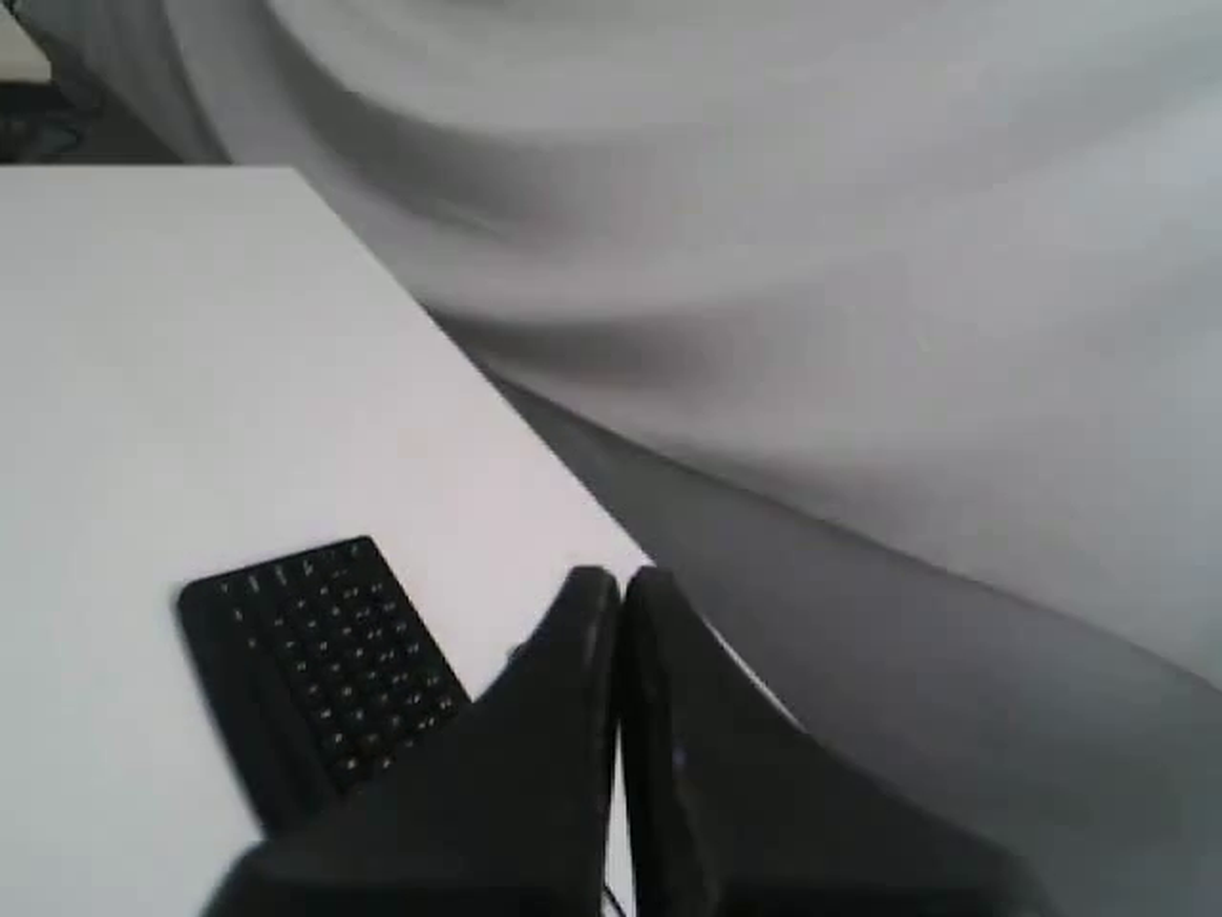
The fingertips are 463 millimeters off the table.
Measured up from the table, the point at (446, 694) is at 16 millimeters.
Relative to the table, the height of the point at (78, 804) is 0 millimeters.
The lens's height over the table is 554 millimeters.
